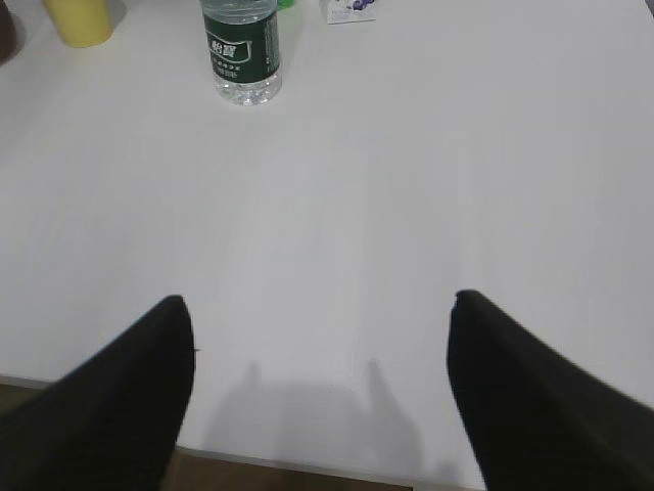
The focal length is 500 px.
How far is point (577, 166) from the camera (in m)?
0.385
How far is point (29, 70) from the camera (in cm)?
44.6
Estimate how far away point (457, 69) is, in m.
0.456
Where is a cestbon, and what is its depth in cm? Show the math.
Position in the image: (242, 52)
Endpoints: (209, 54), (279, 49)
Apparent span = sqrt((279 - 209)**2 + (54 - 49)**2) = 70 px
True span ~ 5.4 cm
Depth = focal length * true span / apparent span = 500 * 5.4 / 70 = 38.6 cm
